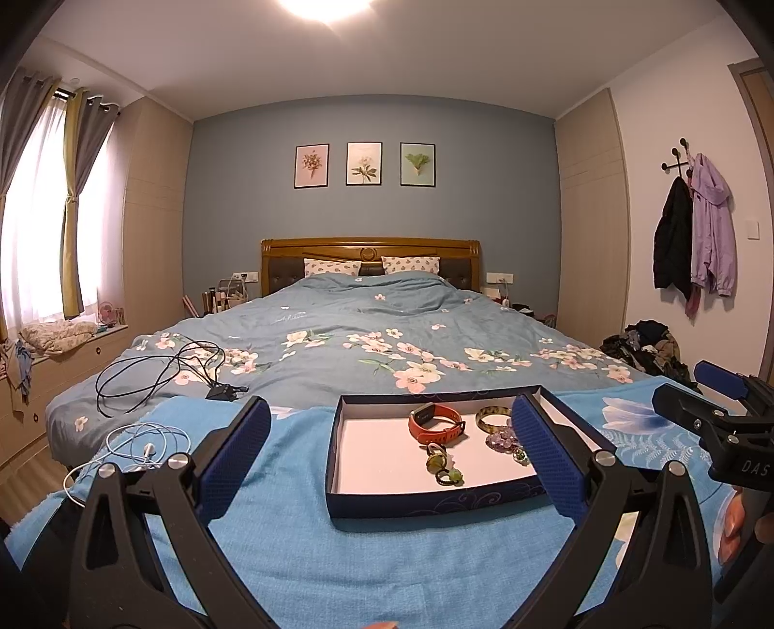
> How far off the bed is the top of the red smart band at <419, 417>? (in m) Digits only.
0.023
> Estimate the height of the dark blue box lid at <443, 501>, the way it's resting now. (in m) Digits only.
0.026
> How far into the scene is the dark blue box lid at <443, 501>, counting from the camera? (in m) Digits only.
0.211
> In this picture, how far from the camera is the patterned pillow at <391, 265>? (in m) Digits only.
2.234
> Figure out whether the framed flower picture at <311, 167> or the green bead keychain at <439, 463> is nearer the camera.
green bead keychain
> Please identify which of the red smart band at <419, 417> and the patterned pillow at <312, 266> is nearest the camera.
red smart band
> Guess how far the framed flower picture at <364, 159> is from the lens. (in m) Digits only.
2.268
